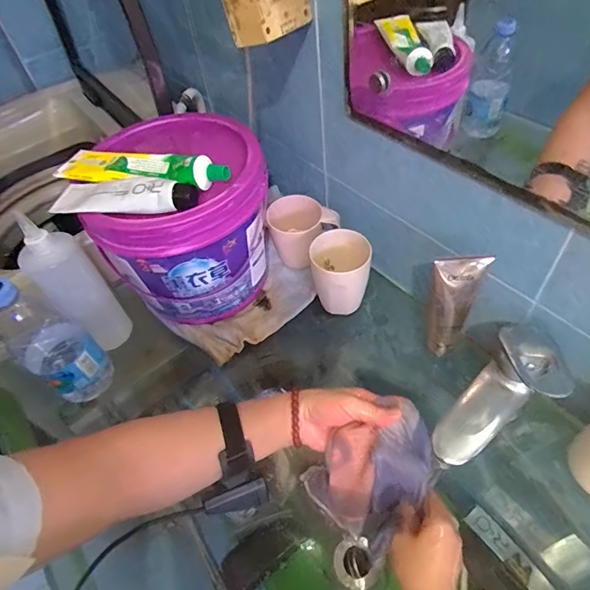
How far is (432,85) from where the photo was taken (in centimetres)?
59.8

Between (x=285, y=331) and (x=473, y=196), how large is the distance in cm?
29.8

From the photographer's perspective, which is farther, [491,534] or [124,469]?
[491,534]

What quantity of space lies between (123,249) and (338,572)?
47.8cm

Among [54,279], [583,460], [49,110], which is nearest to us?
[583,460]

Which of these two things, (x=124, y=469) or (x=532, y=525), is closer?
(x=124, y=469)

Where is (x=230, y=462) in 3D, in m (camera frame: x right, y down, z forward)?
(-0.066, 0.172, 0.443)

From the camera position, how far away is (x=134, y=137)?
23.27 inches

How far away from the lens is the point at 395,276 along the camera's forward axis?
0.622m

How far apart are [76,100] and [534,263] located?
3.450ft

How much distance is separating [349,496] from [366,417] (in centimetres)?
9.9

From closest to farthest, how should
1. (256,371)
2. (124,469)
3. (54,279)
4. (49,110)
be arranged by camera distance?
(124,469) < (54,279) < (256,371) < (49,110)

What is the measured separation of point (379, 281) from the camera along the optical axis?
0.650m

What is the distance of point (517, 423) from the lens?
0.487 m

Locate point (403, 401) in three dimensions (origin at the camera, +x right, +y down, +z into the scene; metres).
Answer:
(0.123, 0.120, 0.484)

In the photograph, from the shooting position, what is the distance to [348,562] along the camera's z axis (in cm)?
54.9

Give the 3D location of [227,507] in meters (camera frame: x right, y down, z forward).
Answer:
(-0.072, 0.227, 0.462)

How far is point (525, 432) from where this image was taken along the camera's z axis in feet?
1.584

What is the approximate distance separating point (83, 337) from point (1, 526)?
30.7 cm

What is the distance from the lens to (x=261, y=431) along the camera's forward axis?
454 mm

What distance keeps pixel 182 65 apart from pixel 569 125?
801 mm

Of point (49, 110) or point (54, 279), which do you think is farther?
point (49, 110)

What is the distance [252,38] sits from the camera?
0.432 m
